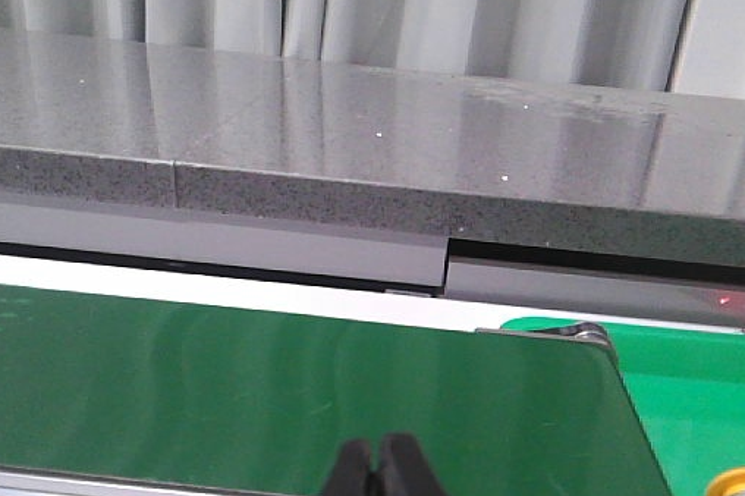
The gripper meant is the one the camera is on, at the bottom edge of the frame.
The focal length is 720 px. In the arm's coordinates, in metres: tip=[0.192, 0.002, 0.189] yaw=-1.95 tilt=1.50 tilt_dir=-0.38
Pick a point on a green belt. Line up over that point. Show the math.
Green belt: at (263, 394)
Going straight down, the gripper lands: below the image
Gap right in the image: about -0.055 m
Gap up in the image: about 0.194 m
Image right, in the arm's axes = (cos(yaw), sin(yaw)) = (cos(-1.95), sin(-1.95)) = (-0.370, -0.929)
Image up, in the arm's axes = (-sin(yaw), cos(yaw)) = (0.929, -0.370)
Move = gap right * image right + gap up * image up = -0.055 * (-0.370, -0.929) + 0.194 * (0.929, -0.370) = (0.201, -0.021) m
Goal = tip + move = (0.192, 0.002) + (0.201, -0.021) = (0.393, -0.019) m
Distance to move = sqrt(0.201^2 + (-0.021)^2) = 0.202 m
Lined up before moving (within 0.02 m)? 0.202 >= 0.02, so no
